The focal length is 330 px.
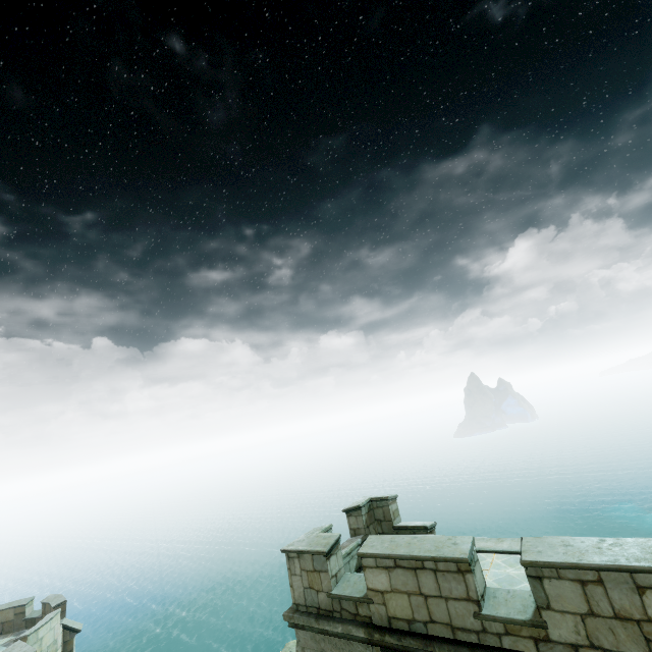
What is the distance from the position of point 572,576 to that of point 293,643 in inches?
1380

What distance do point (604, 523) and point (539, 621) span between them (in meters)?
83.8

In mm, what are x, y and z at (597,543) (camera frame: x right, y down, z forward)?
(4073, 3263, 4891)

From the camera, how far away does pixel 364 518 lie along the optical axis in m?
9.62

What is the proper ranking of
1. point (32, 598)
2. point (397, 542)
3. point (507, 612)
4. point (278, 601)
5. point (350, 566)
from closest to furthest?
point (507, 612), point (397, 542), point (350, 566), point (32, 598), point (278, 601)

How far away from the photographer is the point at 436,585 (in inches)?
225

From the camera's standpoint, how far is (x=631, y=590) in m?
4.35

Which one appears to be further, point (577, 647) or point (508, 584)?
point (508, 584)

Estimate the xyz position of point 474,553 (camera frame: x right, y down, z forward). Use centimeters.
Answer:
(263, 404, 578)

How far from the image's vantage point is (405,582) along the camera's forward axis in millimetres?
6020

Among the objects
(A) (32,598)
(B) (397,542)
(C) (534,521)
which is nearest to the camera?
(B) (397,542)

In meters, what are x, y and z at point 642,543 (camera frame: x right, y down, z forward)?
(4.50, 3.09, 4.64)

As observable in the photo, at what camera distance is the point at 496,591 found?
5594mm

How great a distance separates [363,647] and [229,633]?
68853 mm

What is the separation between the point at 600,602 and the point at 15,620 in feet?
104

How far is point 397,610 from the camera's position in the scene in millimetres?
6047

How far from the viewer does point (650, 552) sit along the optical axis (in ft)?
14.6

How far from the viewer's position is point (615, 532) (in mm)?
59000

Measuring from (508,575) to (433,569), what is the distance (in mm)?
2632

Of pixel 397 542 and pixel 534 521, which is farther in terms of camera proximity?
pixel 534 521

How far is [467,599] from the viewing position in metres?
5.43

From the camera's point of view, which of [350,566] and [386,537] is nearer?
[386,537]

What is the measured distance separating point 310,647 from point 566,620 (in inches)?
205
